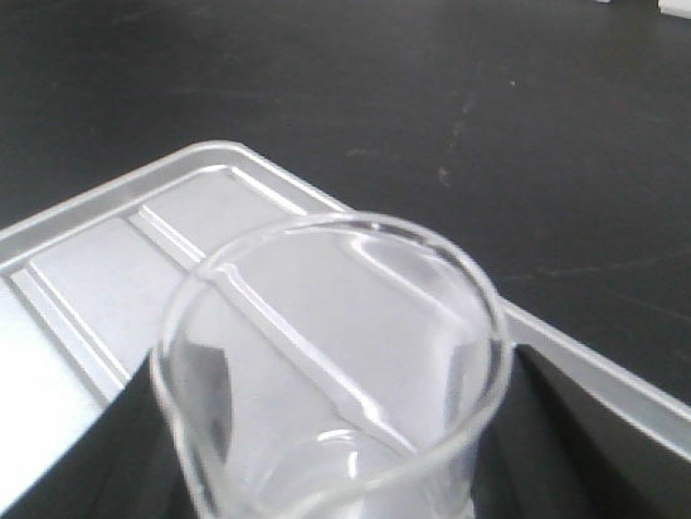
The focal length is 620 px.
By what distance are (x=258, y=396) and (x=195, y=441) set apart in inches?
3.59

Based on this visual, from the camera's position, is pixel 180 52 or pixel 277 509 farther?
pixel 180 52

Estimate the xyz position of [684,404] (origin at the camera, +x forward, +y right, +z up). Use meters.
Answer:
(0.170, 0.090, -0.038)

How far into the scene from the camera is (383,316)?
0.20 metres

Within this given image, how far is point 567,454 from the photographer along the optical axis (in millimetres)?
89

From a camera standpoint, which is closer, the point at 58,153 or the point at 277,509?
the point at 277,509

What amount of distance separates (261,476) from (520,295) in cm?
10.6

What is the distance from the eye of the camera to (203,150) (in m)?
0.26

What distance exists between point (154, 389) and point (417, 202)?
168mm

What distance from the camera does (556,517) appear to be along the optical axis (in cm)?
8.0

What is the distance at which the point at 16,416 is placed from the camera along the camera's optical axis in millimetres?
168

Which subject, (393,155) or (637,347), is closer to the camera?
(637,347)

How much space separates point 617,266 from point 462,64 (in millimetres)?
171

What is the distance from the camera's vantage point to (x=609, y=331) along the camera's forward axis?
0.643ft

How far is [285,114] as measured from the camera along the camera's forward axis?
302mm

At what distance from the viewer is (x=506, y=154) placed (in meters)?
0.27

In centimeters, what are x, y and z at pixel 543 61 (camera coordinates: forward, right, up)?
(35.0, 11.2, 11.2)

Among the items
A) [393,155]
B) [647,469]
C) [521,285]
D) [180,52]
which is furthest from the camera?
[180,52]

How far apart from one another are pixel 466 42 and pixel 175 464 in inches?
13.40

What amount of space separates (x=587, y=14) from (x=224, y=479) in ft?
1.32

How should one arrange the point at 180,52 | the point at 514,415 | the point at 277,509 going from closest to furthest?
the point at 514,415 < the point at 277,509 < the point at 180,52

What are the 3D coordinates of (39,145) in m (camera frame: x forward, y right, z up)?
(0.281, -0.138, 0.052)

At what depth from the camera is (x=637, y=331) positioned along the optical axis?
0.642 ft
